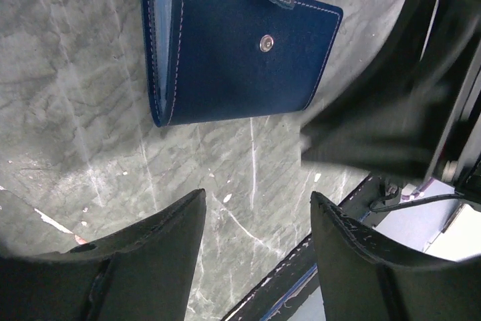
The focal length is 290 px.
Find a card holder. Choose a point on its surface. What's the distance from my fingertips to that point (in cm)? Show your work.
Where the fingertips would meet: pixel (257, 196), depth: about 14.9 cm
Card holder: pixel (237, 51), depth: about 14.8 cm
Forward = object depth - fingertip depth = 14.8 - 14.9 = -0.1 cm
Right of the fingertips: about -1.0 cm
Down from the fingertips: about -7.4 cm
Total distance = sqrt(forward^2 + right^2 + down^2) = sqrt((-0.1)^2 + (-1.0)^2 + (-7.4)^2) = 7.5 cm
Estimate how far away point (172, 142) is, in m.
0.177
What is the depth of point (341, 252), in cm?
8.5
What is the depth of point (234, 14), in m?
0.136
